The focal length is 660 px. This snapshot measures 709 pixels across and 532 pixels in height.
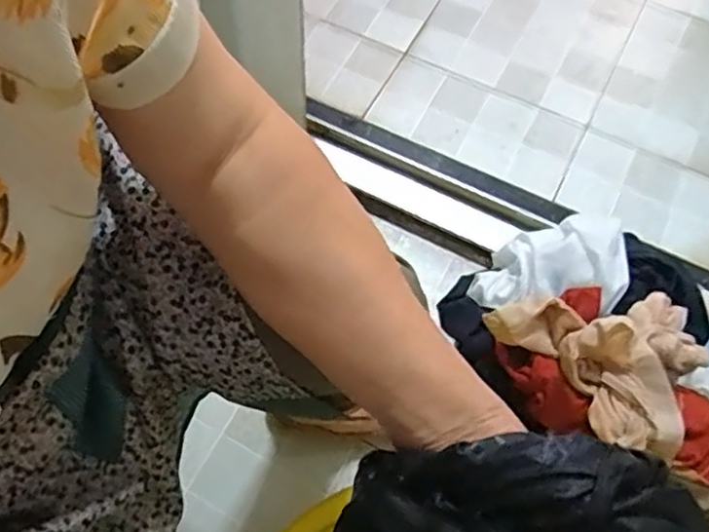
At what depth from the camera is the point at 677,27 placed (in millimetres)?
1142

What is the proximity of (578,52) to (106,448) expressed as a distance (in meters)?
1.02

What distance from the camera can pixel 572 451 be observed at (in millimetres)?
317

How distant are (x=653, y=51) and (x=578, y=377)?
0.70 m

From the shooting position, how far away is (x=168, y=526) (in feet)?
1.55

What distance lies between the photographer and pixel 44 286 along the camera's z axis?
307mm

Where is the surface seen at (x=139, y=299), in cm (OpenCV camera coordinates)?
(-14.3, 2.2, 43.2)

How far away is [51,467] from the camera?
0.40 meters

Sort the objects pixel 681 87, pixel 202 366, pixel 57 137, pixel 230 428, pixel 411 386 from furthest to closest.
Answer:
pixel 681 87 > pixel 230 428 > pixel 202 366 > pixel 411 386 > pixel 57 137

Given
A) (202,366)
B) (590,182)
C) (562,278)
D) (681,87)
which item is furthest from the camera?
(681,87)

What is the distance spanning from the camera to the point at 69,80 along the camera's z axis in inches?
9.66

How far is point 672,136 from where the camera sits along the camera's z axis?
3.440 feet

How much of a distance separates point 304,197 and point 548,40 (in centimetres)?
93.3

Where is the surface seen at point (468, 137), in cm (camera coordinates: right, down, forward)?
(16.7, -18.8, 97.9)

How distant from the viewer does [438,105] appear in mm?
1011

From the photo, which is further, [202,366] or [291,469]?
[291,469]

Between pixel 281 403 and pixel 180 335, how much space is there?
0.411 feet

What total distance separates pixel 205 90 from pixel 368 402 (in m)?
0.18

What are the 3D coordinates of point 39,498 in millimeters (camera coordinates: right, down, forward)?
(-196, 145, 400)

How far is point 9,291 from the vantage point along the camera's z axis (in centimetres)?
29.4

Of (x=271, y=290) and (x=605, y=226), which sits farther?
(x=605, y=226)

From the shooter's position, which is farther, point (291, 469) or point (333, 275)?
point (291, 469)

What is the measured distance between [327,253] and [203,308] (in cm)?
11.4
